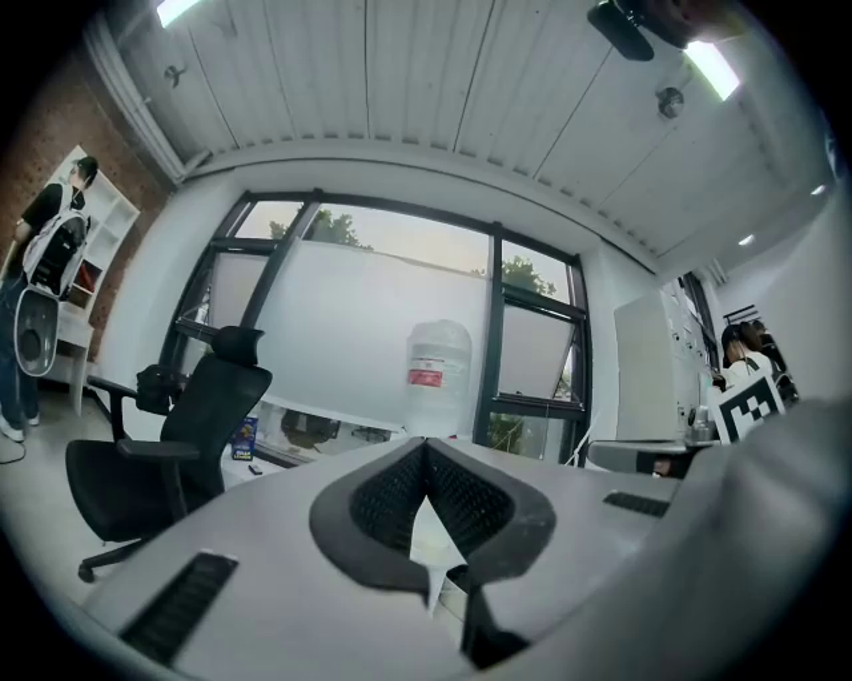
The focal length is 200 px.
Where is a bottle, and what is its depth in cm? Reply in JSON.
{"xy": [439, 346], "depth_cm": 71.1}
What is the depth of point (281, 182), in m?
1.348
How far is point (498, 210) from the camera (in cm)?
148.4
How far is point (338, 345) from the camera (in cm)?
125.3
